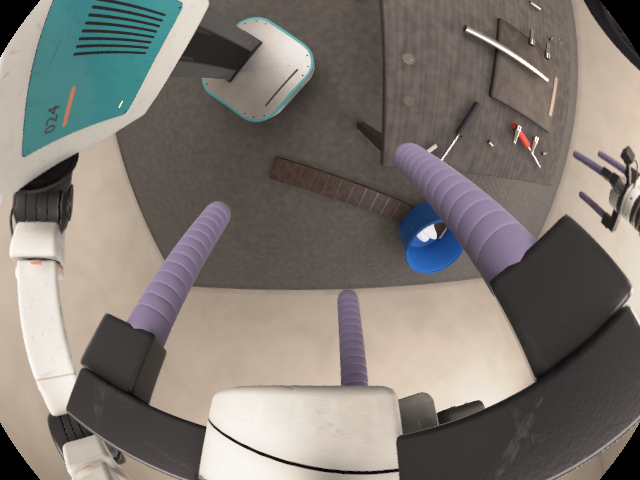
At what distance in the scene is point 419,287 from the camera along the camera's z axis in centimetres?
205.0

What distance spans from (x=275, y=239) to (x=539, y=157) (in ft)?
5.878

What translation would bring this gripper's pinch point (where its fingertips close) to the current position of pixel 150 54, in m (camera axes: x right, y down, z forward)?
(-0.227, -0.238, 0.016)

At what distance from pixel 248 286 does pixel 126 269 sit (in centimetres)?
121.9

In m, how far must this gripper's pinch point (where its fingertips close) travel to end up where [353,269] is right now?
1.856

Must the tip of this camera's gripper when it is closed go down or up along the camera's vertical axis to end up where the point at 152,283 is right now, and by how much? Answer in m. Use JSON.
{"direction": "down", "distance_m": 0.025}

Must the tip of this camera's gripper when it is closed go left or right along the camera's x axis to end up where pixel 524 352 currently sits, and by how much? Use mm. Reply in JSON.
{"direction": "right", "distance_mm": 33}

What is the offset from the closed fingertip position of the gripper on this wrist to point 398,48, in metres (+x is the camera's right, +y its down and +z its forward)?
(0.215, -0.522, 0.285)

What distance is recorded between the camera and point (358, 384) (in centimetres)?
10.8

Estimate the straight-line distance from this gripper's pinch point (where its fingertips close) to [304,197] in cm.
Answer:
144.0

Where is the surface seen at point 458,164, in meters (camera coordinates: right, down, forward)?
(0.470, -0.256, 0.623)

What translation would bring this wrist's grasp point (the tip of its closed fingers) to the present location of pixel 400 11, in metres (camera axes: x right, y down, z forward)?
(0.221, -0.625, 0.209)

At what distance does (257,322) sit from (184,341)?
2.419 feet

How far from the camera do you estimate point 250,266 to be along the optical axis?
1.956 m

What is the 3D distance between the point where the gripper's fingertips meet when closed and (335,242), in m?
1.641

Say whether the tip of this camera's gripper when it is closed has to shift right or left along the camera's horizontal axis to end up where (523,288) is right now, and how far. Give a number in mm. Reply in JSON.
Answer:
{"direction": "right", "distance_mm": 36}

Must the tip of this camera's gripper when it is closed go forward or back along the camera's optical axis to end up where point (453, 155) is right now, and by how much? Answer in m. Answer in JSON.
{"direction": "forward", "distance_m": 0.466}

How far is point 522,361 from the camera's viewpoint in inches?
46.01

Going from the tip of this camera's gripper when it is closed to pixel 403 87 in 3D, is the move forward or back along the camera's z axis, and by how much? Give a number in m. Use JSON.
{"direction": "forward", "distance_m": 0.356}

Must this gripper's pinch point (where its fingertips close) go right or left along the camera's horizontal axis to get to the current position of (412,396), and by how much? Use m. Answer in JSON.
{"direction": "right", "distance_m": 0.024}
